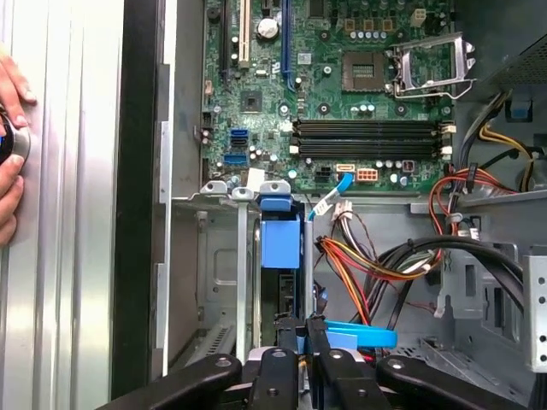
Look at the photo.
Compute the depth of the spot at pixel (67,215) in camera coordinates. [inches]
Answer: 13.9
From the camera's point of view, is the spot at pixel (73,253) or the spot at pixel (516,396) farther away?
Answer: spot at pixel (73,253)
Tell me the distance between the spot at pixel (24,220) and the spot at pixel (123,120). [inches]
Answer: 10.2
Please verify whether the lens is less than 30 inches from the spot at pixel (24,220).
Answer: Yes
